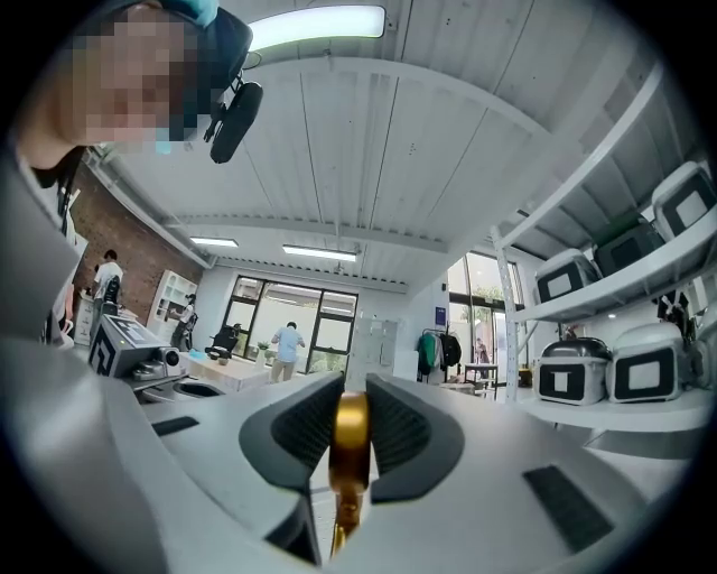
<question>Please tell me the depth of point (268, 216) as seen from the camera. Answer in m. A rough figure will do.</question>
<answer>2.2 m</answer>
<question>How far is point (409, 322) away from the gold bar at (348, 432)? Answer in m. A rough figure will do.</question>
<answer>3.6 m</answer>
<question>Is the camera closer to the gold bar at (348, 432) than to point (453, 247)? Reply YES or NO.</question>
<answer>YES</answer>
<question>How much farther away does point (355, 170) sit than point (379, 142)? Answer in m. A rough figure will do.</question>
<answer>0.3 m</answer>
<question>distance from camera to point (348, 289)? Answer in m. A rough figure will do.</question>
<answer>3.9 m</answer>
